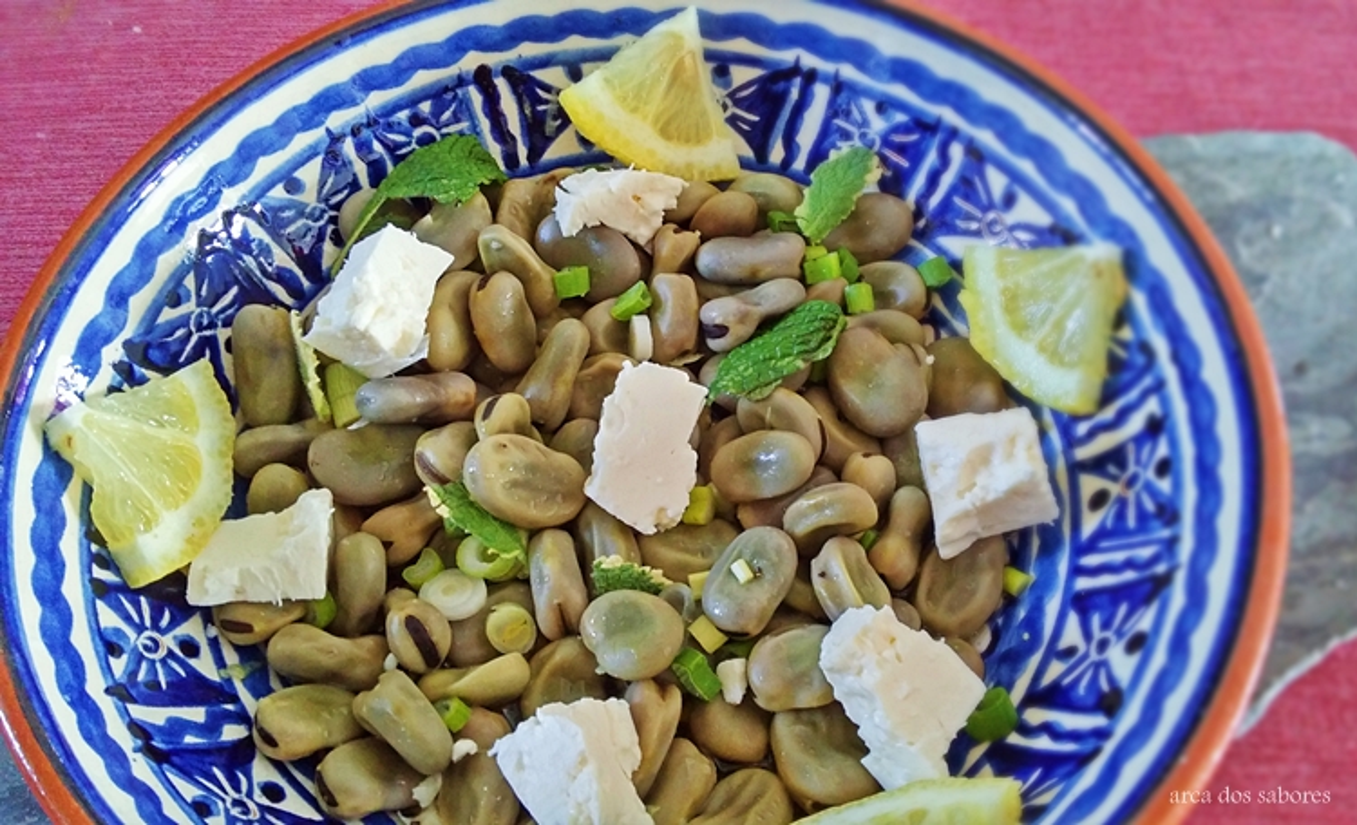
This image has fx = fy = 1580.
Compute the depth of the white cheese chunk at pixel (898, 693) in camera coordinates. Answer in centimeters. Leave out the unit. 28.3
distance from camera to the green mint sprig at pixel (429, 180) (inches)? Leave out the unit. 13.1
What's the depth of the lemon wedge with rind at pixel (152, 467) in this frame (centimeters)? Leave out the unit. 30.5
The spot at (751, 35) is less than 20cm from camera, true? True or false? False.
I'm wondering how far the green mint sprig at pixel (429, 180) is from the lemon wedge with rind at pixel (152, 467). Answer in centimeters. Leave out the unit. 8.3
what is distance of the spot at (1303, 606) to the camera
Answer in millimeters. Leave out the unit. 336
